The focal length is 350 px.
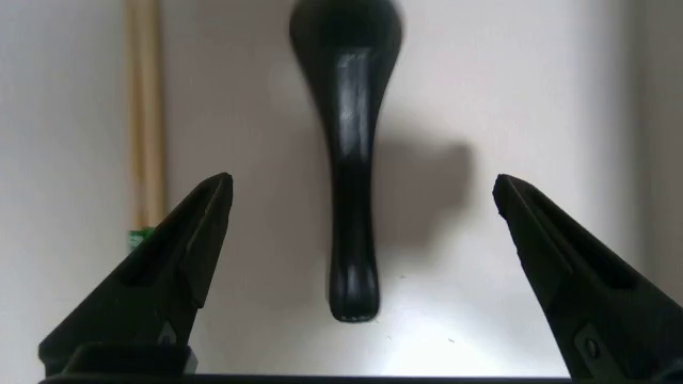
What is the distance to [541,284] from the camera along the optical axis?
0.315 ft

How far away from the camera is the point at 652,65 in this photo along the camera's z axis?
141 millimetres

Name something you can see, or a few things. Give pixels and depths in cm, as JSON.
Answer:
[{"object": "chopsticks", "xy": [146, 117], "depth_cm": 15.4}, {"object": "spoon", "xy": [350, 159], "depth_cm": 14.8}]

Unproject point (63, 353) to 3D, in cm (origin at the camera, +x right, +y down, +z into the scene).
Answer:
(-5.1, 3.0, 6.2)

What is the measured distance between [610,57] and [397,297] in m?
0.146

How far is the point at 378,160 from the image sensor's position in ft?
0.528

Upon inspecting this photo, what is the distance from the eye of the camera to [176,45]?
15.6cm

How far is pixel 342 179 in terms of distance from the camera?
5.89 inches

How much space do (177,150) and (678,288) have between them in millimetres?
221

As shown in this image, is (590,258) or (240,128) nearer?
(590,258)

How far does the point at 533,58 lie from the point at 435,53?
44mm

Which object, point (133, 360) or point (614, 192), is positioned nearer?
point (133, 360)

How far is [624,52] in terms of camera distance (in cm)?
14.9

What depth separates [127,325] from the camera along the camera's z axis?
0.068 m

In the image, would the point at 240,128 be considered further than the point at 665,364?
Yes

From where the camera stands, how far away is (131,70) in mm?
153

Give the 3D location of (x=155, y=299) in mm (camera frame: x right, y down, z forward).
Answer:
(-40, 23, 73)

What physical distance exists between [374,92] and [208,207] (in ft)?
0.277
